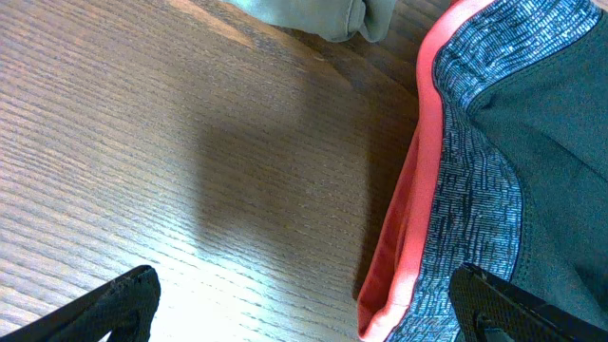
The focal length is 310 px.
Centering the claw on the grey-olive garment near (330,18) means moving it 1 cm right and 7 cm up.
The gripper's remaining advance to be level with the grey-olive garment near (330,18) is 10 cm.
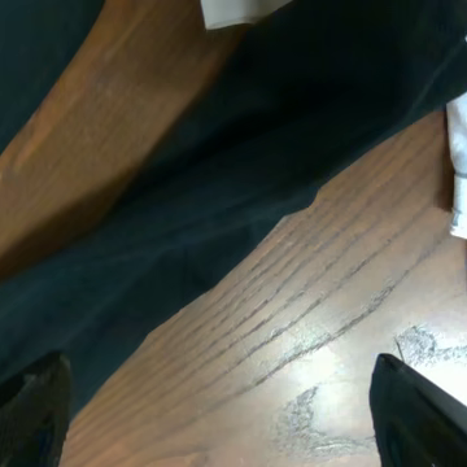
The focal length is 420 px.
Centering the claw on the black trousers near (345,66) means moving it 5 cm right and 6 cm up.
The gripper's remaining advance to be level with the black trousers near (345,66) is 10 cm.
